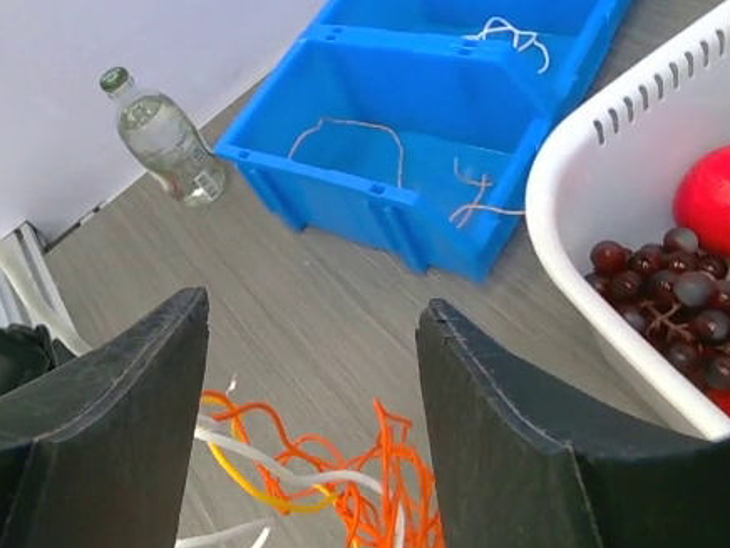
Edge to edge, the small bottle @ (171, 146) spans 6.1 cm.
Taking its longest dimension, the small bottle @ (171, 146) measures about 17.0 cm.
